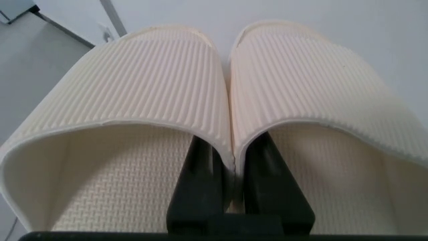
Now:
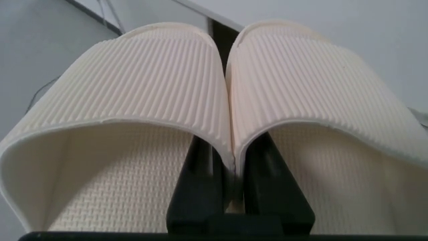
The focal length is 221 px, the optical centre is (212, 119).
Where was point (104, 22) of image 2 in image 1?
hidden
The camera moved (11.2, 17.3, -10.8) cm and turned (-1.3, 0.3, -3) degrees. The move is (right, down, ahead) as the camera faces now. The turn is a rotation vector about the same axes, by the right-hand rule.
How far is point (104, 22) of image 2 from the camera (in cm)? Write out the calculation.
In image 1: hidden, so can't triangulate
Estimated depth ≈ 98.0 cm
